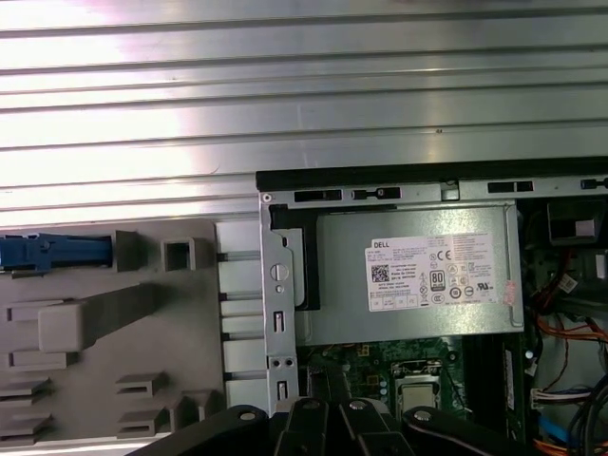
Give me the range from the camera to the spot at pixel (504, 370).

0.346 m

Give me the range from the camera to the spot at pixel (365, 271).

0.221 m

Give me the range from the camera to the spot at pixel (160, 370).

0.367 m

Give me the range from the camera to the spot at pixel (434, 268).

0.223 m

